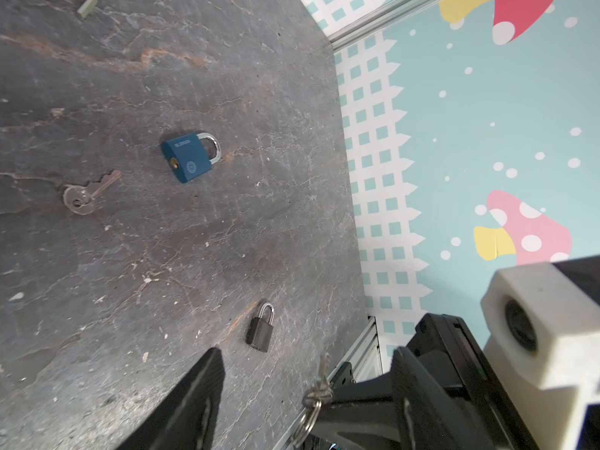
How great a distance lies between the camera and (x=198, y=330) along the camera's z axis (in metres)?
0.246

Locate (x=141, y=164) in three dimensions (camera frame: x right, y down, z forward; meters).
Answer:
(-0.134, -0.048, 0.217)

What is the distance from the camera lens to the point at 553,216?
49.5 centimetres

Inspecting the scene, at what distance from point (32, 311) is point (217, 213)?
155mm

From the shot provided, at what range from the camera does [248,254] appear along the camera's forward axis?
1.031 feet

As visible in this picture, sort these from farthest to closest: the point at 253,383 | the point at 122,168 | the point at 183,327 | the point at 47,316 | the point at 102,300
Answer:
the point at 253,383
the point at 183,327
the point at 122,168
the point at 102,300
the point at 47,316

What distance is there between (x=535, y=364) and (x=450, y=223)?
0.574 metres

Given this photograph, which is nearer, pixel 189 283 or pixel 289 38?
pixel 189 283

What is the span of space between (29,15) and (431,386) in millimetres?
291

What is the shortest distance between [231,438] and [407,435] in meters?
0.250

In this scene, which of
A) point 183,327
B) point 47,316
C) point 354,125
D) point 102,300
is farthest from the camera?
point 354,125

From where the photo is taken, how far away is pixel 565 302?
0.084m

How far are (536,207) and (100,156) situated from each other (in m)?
0.709

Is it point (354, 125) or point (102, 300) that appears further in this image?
point (354, 125)

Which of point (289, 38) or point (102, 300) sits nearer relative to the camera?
point (102, 300)

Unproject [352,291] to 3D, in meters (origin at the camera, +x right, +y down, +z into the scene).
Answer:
(0.121, 0.142, 0.586)

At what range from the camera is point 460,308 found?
23.08 inches

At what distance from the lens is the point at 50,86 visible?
17.2cm

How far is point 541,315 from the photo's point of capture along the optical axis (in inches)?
3.25

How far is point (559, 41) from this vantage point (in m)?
0.480

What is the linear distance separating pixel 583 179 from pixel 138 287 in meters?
0.732

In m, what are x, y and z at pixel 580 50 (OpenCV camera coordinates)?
(0.541, -0.314, 0.466)

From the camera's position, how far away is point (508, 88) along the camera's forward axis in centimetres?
52.5
